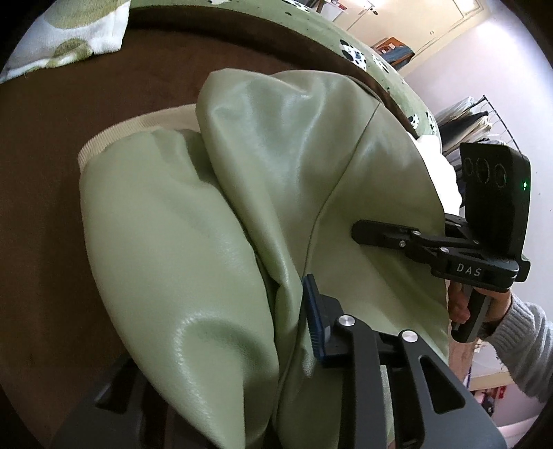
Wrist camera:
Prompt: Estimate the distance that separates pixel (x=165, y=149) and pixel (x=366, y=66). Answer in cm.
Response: 59.7 centimeters

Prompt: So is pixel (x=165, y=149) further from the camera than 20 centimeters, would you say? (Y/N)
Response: N

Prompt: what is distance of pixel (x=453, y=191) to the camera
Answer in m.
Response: The camera is 0.609 meters from pixel (x=453, y=191).

